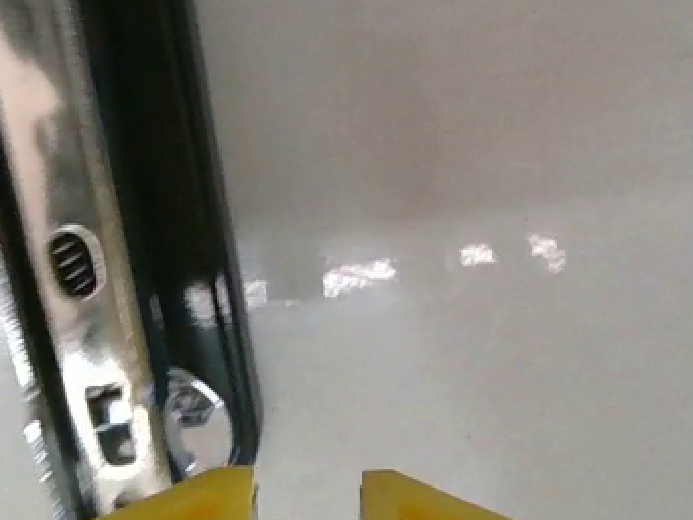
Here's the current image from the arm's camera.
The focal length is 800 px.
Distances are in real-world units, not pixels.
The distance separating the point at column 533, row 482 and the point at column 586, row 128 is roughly 6.7 centimetres.
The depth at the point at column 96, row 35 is 8.9 centimetres.
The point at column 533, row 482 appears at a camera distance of 15.1 centimetres.
